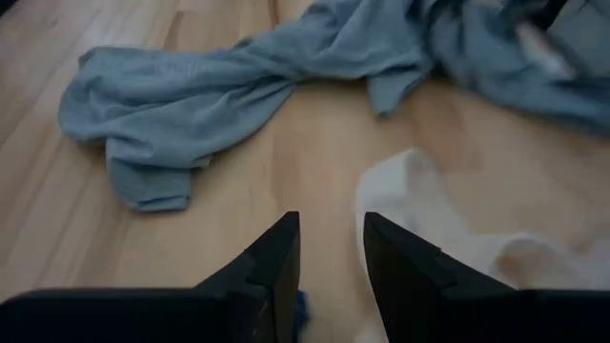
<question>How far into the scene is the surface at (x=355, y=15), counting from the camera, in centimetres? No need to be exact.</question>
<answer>33 cm</answer>
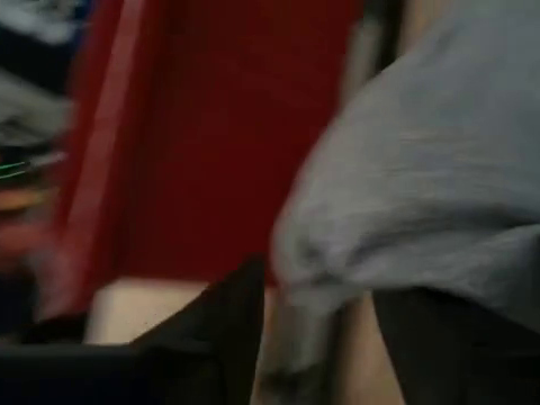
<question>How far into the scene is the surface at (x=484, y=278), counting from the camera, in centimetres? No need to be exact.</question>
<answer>7 cm</answer>
